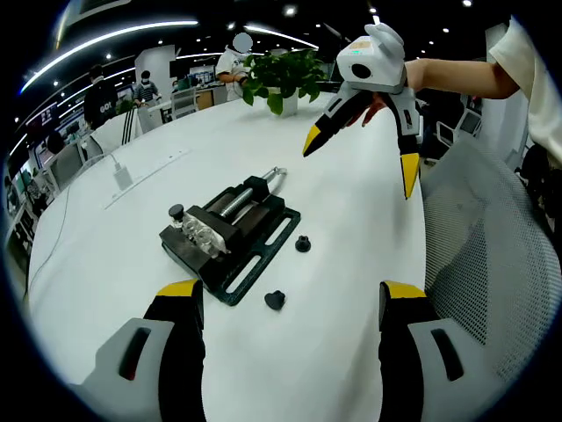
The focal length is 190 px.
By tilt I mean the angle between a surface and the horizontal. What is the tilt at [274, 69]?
about 69 deg
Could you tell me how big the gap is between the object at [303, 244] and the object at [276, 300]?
about 59 millimeters
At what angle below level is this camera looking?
about 42 deg
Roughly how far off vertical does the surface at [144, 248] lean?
about 90 deg
